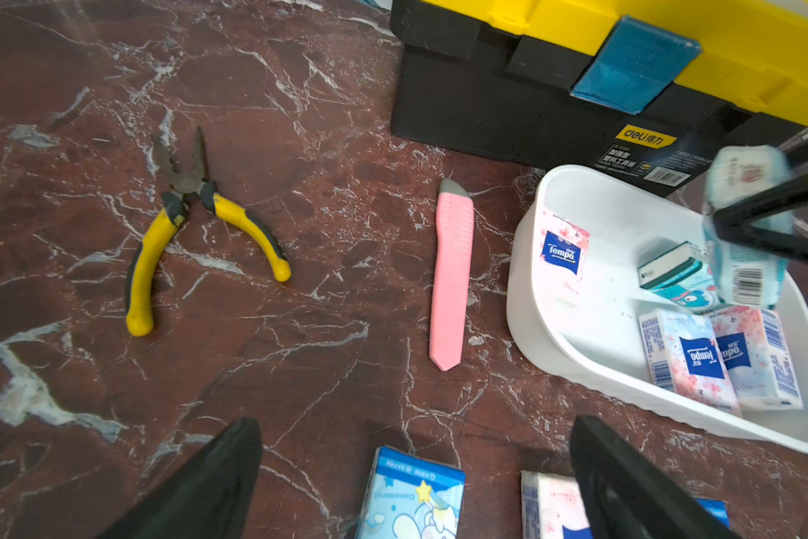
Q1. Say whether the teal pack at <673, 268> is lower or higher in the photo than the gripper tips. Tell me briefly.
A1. The teal pack at <673, 268> is higher in the photo.

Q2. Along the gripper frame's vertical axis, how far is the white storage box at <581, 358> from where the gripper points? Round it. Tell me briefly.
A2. Move 0.06 metres down.

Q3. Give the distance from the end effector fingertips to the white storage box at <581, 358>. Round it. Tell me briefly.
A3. approx 0.15 metres

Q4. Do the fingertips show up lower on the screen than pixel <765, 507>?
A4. No.

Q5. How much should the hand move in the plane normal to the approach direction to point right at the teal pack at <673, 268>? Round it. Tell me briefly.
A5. Move the gripper 0.23 metres right and 0.06 metres down.

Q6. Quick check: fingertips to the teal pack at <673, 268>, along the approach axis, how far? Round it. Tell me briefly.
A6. 0.19 metres along the approach axis.

